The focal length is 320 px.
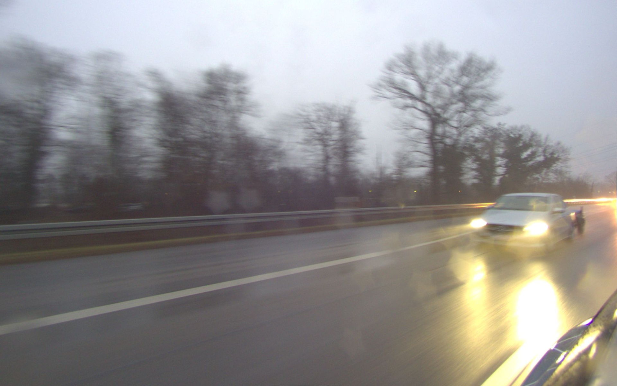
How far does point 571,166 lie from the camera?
204 ft

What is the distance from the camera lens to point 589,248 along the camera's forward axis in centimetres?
857

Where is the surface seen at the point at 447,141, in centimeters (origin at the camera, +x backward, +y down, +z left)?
(-4362, -632, -1959)

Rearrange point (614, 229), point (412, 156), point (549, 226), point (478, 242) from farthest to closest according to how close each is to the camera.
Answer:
point (412, 156)
point (614, 229)
point (478, 242)
point (549, 226)

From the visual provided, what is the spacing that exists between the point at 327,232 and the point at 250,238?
2.91 m

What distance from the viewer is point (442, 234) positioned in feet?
36.6

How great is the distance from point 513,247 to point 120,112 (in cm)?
3655

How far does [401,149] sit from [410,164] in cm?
240

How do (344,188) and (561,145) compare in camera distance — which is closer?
(344,188)

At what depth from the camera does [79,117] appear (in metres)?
35.3

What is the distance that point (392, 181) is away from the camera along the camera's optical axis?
5131 centimetres

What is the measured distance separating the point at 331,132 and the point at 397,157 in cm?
1703

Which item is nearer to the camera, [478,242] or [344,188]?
[478,242]

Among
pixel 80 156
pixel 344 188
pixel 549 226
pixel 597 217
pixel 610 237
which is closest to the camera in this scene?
pixel 549 226

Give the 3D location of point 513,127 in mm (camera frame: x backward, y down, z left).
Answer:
(-69602, -12985, -45574)

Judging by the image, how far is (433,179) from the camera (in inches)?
1737

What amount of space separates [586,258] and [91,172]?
3989cm

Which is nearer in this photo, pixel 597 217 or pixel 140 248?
pixel 140 248

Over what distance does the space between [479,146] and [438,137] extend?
18.9 feet

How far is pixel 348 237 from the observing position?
10.3 metres

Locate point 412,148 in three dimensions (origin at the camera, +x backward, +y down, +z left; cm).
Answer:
(-4448, -544, -1504)

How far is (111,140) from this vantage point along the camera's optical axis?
34736 millimetres

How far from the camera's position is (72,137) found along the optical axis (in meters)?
37.3
